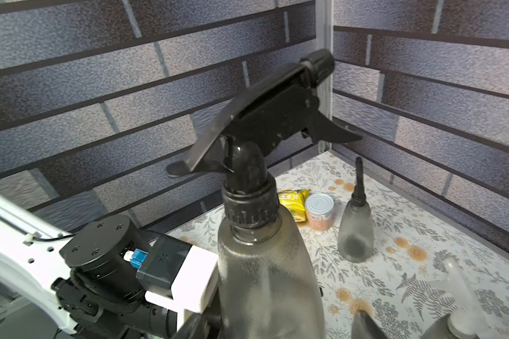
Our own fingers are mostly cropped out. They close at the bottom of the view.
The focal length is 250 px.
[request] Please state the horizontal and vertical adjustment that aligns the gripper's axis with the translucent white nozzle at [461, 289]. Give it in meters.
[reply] Right 0.233 meters, down 0.168 meters
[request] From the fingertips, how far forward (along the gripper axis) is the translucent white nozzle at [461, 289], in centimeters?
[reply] 16.9 centimeters
